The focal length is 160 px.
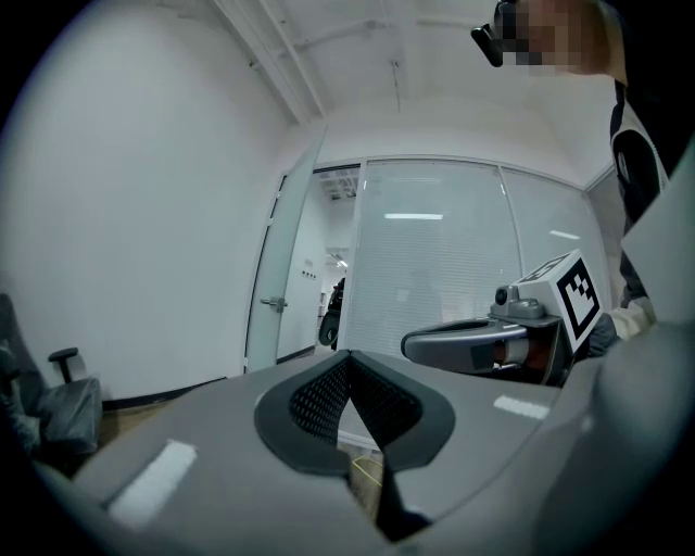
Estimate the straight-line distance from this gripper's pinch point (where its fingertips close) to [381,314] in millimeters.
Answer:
952

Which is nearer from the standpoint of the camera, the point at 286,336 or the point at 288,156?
the point at 288,156

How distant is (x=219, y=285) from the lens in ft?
3.721

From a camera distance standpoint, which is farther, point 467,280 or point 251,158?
point 251,158

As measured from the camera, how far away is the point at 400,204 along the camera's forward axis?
112.0cm

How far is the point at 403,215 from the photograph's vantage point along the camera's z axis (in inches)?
43.16

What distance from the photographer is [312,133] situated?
62.04 inches

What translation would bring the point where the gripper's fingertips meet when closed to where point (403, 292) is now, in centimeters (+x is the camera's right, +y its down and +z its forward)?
(34.1, 5.7, 89.5)

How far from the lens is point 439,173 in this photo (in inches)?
42.35

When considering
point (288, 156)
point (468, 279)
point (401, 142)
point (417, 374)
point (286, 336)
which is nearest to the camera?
point (417, 374)

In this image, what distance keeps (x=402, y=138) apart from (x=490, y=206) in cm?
99.1

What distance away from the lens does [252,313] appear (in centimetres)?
133.9

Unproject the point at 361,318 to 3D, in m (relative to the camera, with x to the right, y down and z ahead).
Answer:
(0.084, 0.285, 1.051)

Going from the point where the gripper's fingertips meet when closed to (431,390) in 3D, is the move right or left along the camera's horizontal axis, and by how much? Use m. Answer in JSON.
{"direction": "right", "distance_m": 0.027}

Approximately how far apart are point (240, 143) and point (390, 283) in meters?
1.806

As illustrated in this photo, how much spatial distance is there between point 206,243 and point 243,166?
80.3cm

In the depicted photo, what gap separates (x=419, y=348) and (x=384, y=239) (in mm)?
1048

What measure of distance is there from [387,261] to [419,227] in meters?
0.329

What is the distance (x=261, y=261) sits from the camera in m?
1.420

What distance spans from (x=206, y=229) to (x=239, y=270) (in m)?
0.450

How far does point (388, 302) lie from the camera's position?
1.021 m

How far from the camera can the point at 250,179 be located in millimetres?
1302

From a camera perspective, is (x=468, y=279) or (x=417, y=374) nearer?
(x=417, y=374)

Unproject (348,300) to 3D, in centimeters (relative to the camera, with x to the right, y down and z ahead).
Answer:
(-0.2, 16.8, 108.9)

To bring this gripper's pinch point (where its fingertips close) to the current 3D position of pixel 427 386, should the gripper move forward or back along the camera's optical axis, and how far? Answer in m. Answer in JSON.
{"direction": "back", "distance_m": 0.051}

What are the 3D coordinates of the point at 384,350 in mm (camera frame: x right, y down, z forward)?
(231, 474, 969)

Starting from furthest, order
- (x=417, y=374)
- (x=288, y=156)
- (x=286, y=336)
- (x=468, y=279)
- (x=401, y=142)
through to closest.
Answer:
1. (x=286, y=336)
2. (x=288, y=156)
3. (x=401, y=142)
4. (x=468, y=279)
5. (x=417, y=374)
